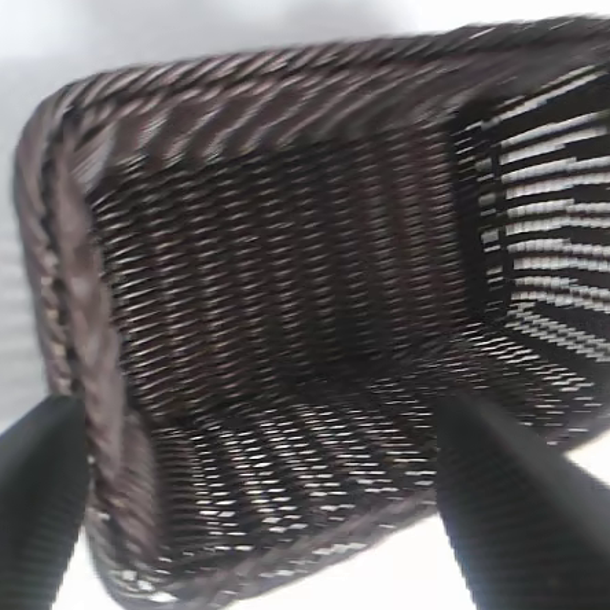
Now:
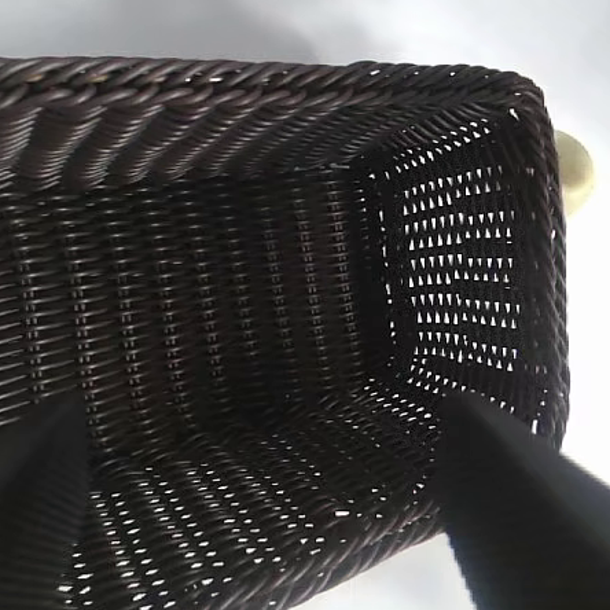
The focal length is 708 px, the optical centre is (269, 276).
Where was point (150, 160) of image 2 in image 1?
[262, 134]
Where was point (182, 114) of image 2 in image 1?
[295, 97]
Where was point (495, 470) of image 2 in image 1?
on the gripper
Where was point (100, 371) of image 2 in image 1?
[225, 327]
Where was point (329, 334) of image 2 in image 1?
[433, 283]
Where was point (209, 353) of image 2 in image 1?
[320, 307]
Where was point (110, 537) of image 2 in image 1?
[246, 473]
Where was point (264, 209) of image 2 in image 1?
[367, 168]
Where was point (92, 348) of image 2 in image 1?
[217, 307]
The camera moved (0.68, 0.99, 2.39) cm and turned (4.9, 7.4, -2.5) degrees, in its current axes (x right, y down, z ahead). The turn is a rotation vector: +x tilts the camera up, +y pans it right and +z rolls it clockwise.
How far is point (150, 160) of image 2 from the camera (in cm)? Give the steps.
Same point in image 1: (262, 134)
Lens distortion: small
With the camera's turn undone = (262, 134) rotated by (-4.9, -7.4, 2.5) degrees = (175, 193)
Disparity in y = 193 - 160 = 33 px
Pixels from centre = 193 - 276 = -83 px
Depth = (focal length × move down - pixels from centre × move ahead) / disparity = (708 × 0.99 - (-83) × 2.39) / 33 = (700.92 - (-198.37)) / 33 = 899.29 / 33 = 27.3 cm
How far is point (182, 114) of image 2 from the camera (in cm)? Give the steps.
Same point in image 1: (295, 97)
Lens distortion: small
With the camera's turn undone = (295, 97) rotated by (-4.9, -7.4, 2.5) degrees = (210, 159)
Disparity in y = 159 - 114 = 45 px
Pixels from centre = 159 - 276 = -117 px
Depth = (focal length × move down - pixels from centre × move ahead) / disparity = (708 × 0.99 - (-117) × 2.39) / 45 = (700.92 - (-279.63)) / 45 = 980.55 / 45 = 21.8 cm
